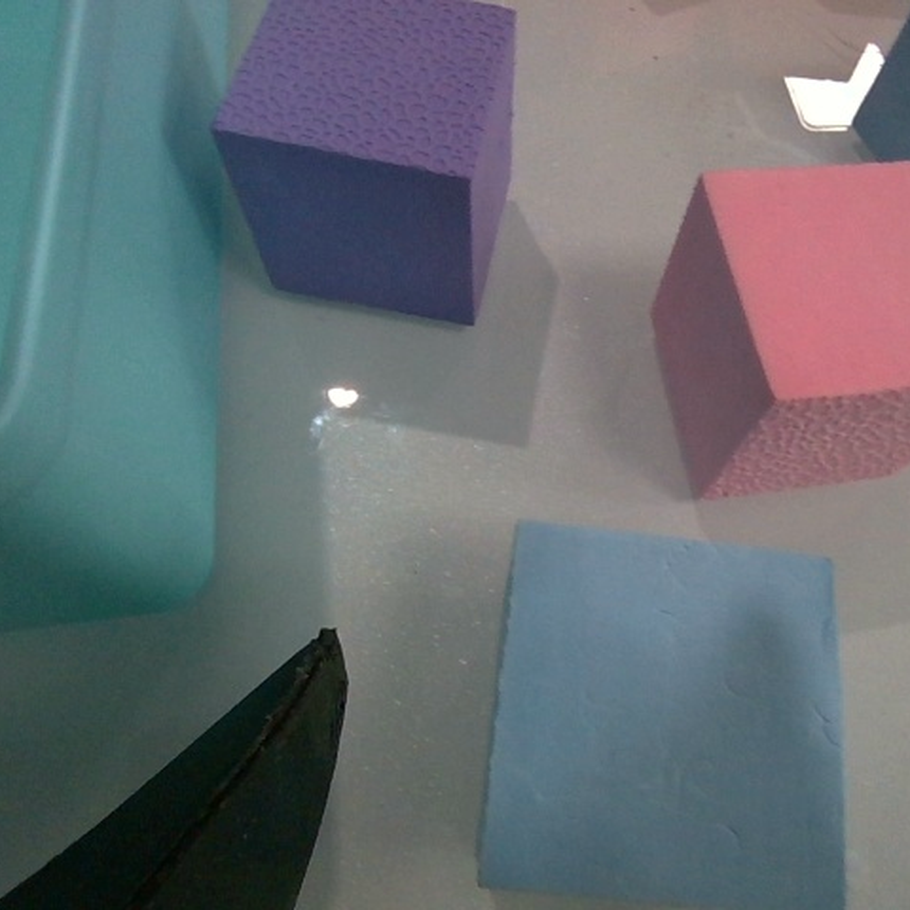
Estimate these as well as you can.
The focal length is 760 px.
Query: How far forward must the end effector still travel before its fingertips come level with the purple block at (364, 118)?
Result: Approx. 4.2 inches.
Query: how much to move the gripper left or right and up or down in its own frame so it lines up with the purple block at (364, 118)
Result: Move 2.1 inches to the left and 2.1 inches up.
